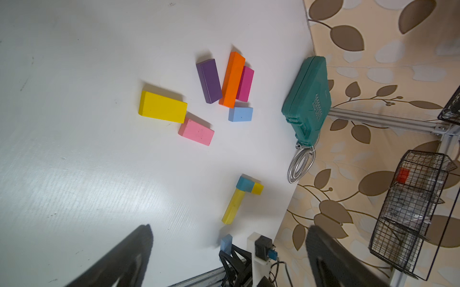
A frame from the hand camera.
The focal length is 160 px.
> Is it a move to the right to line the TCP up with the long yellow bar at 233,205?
Yep.
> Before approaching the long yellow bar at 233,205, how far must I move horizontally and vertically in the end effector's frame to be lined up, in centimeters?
right 1.1 and down 23.0
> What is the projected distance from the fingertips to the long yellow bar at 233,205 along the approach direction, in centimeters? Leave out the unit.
23.6
